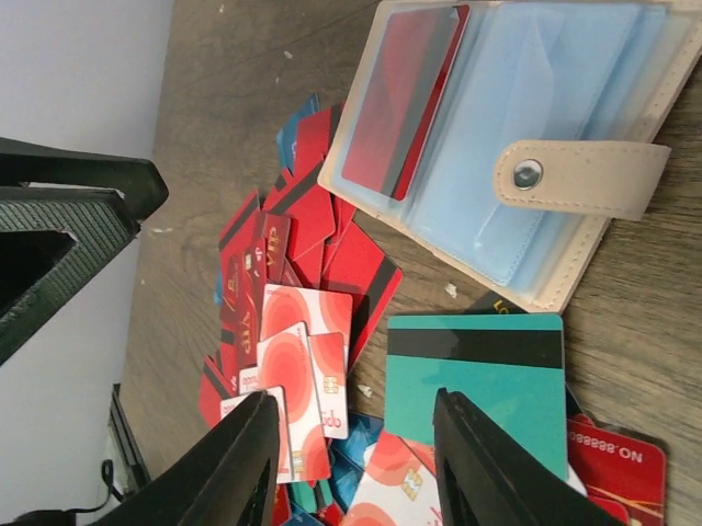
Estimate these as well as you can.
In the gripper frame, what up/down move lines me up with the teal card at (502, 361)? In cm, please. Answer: 2.8 cm down
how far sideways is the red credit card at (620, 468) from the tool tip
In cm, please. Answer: 7.9 cm to the right
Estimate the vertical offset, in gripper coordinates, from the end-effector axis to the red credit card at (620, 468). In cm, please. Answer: 3.7 cm down
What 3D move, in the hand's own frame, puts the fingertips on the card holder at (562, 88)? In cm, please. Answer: 6.8 cm to the right, 6.4 cm up, 8.1 cm forward
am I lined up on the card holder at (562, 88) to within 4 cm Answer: no
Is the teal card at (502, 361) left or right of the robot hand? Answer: right
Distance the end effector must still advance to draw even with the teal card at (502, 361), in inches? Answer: 2.2 in
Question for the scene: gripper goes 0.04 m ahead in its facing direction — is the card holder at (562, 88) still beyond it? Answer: yes
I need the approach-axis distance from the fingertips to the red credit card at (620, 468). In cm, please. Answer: 1.7 cm
